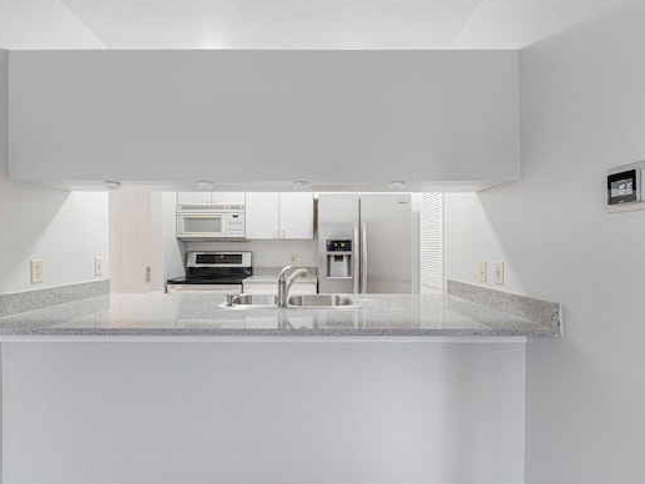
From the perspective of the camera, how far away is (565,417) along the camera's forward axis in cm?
173

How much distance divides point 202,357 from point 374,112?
1389 millimetres

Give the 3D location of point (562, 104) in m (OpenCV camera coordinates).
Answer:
(0.91, -0.53, 1.74)

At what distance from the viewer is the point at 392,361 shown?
83.0 inches

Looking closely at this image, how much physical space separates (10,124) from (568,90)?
7.68ft

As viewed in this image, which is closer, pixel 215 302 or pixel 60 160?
pixel 60 160

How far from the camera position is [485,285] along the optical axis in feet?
7.61

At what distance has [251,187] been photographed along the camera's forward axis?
2227 mm

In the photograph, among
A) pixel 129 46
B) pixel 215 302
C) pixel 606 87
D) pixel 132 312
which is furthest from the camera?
pixel 129 46

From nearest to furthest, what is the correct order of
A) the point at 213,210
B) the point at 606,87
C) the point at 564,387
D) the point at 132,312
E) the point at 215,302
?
the point at 606,87 < the point at 564,387 < the point at 132,312 < the point at 215,302 < the point at 213,210

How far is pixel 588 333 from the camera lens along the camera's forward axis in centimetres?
158

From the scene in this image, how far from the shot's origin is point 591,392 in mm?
1570

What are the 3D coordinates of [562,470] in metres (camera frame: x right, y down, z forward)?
(0.94, 0.90, 1.76)

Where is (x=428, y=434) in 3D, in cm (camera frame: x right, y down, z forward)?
(50, 91, 209)

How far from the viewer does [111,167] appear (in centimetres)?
201

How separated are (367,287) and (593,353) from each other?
2.56 m

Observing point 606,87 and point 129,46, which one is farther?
point 129,46

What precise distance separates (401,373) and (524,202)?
0.96 metres

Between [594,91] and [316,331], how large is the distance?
51.0 inches

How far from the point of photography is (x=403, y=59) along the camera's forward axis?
205 cm

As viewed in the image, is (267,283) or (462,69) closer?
(462,69)

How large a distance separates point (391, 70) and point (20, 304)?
6.63ft

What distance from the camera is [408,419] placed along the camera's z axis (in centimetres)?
210
